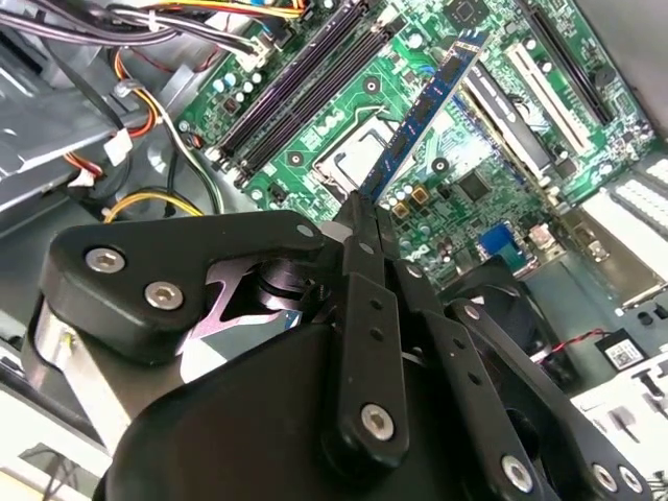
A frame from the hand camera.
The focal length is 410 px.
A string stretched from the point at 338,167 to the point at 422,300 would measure 20.2 cm.
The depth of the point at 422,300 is 11.4 cm.
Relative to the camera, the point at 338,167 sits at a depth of 30.2 cm.
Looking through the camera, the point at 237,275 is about 9.7 cm away.
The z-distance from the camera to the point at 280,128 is 29.2 cm.
